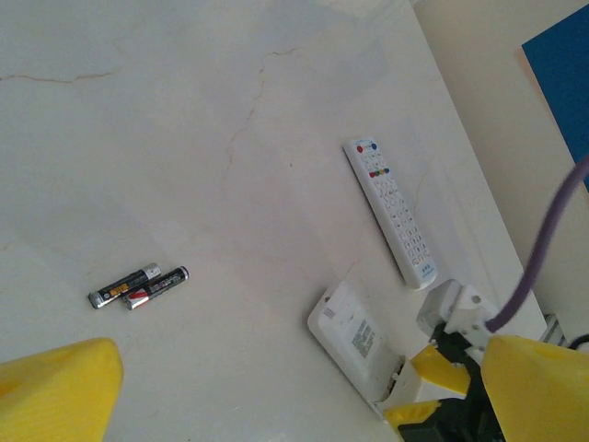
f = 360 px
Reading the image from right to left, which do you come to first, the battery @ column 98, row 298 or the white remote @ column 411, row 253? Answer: the white remote
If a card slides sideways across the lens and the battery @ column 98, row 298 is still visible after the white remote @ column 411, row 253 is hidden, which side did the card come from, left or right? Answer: right
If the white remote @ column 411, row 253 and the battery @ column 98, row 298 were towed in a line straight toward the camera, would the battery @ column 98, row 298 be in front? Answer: yes
